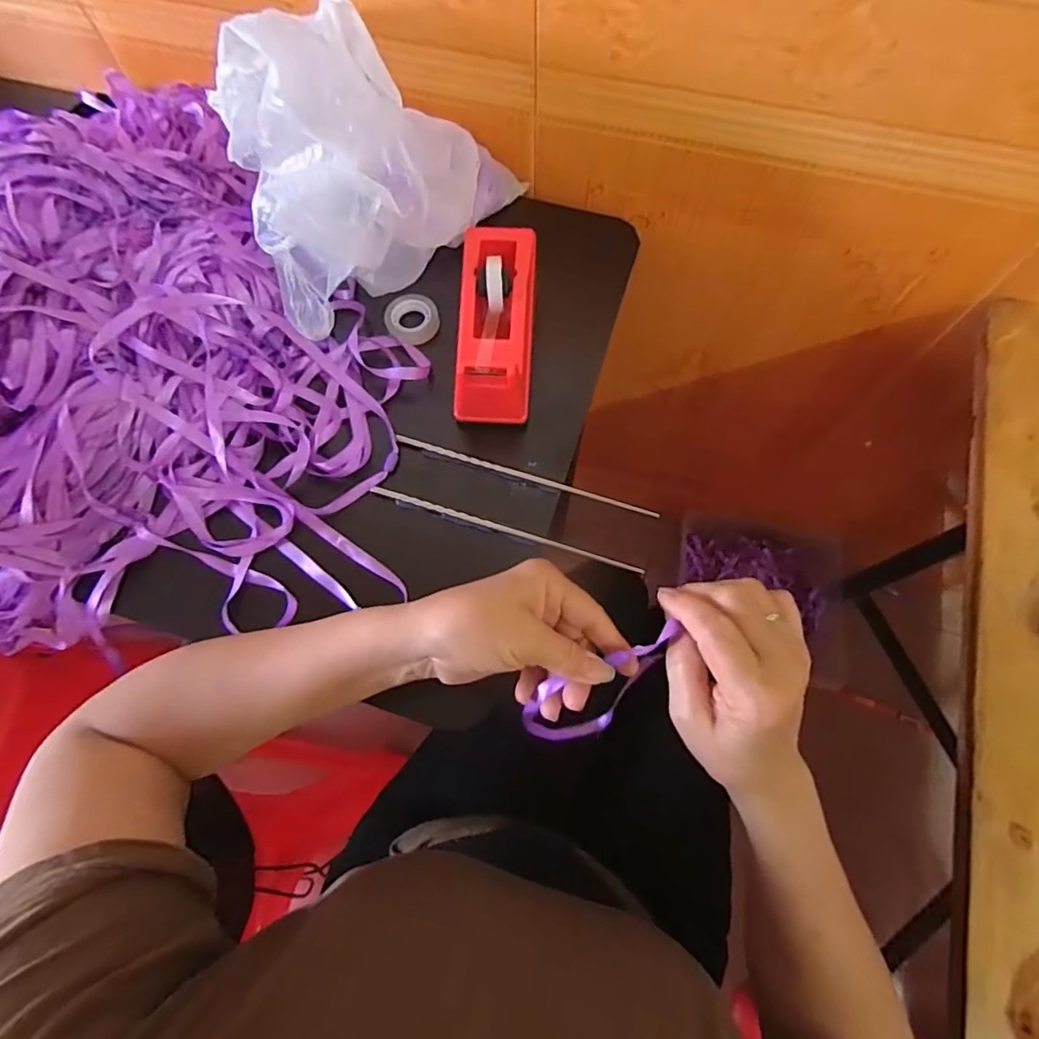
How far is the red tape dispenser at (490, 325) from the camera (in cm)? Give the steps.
Endpoints: (501, 228), (490, 423)
True span ~ 16.3 cm
Span in pixels = sqrt((501 - 490)**2 + (423 - 228)**2) = 195 px
Focal length ~ 550 px
Distance from the camera = focal length * true span / span in pixels = 550 * 16.3 / 195 = 46.0 cm
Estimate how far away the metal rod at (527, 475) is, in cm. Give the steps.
Endpoints: (397, 439), (660, 517)
True span ~ 22.3 cm
Span in pixels = sqrt((660 - 397)**2 + (517 - 439)**2) = 274 px
Distance from the camera = focal length * true span / span in pixels = 550 * 22.3 / 274 = 44.8 cm
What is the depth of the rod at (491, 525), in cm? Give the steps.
Endpoints: (371, 490), (644, 572)
True span ~ 22.5 cm
Span in pixels = sqrt((644 - 371)**2 + (572 - 490)**2) = 285 px
Distance from the camera = focal length * true span / span in pixels = 550 * 22.5 / 285 = 43.4 cm
